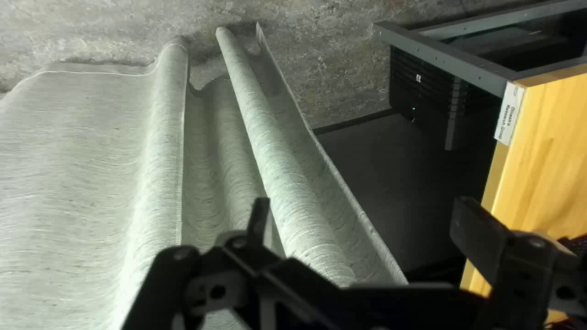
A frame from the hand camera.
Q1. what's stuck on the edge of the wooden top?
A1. a white label with printed text

Q2. How much distance lies between the spot at x=143, y=66 and the wooden-topped table @ x=545, y=160, point to point?
A2. 1369 mm.

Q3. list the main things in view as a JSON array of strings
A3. ["pale grey-white curtain", "wooden-topped table", "grey metal frame", "white label", "mottled grey floor", "black gripper fingers"]

Q4. depth of the spot at x=143, y=66
A4. 1305 mm.

Q5. How far back from the lens is the wooden-topped table @ x=545, y=160?
A5. 889 mm.

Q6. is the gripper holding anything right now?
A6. No, its black fingers are open with nothing between them.

